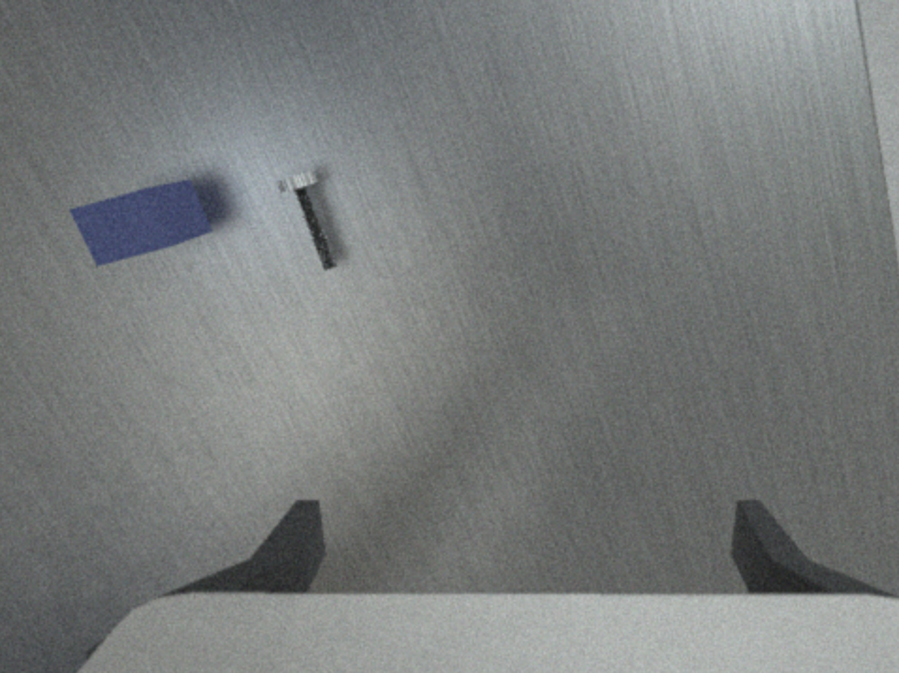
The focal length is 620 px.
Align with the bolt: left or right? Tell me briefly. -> Measured against the claw, the bolt lies left.
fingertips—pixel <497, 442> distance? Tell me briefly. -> Pixel <497, 442> sits 0.153 meters from the gripper's fingertips.
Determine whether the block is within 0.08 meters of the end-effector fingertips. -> Nope
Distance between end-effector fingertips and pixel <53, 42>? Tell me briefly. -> Measured from the fingertips, pixel <53, 42> is 0.254 meters away.
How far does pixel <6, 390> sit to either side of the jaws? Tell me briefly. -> Relative to the jaws, the side-to-side position of pixel <6, 390> is 0.240 meters left.
